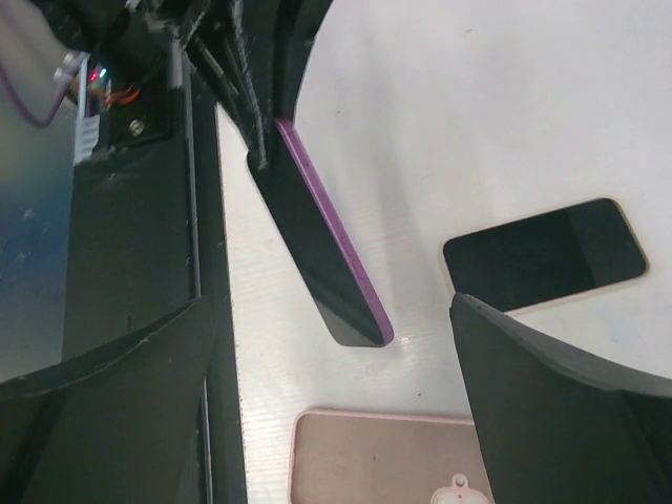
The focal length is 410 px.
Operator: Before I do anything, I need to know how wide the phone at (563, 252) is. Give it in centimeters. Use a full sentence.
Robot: The estimated width of the phone at (563, 252) is 6.9 cm.
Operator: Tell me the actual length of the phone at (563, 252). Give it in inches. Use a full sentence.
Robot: Based on the photo, the length of the phone at (563, 252) is estimated at 5.7 in.
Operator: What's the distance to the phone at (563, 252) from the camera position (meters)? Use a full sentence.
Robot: From the lens, the phone at (563, 252) is about 0.321 m away.
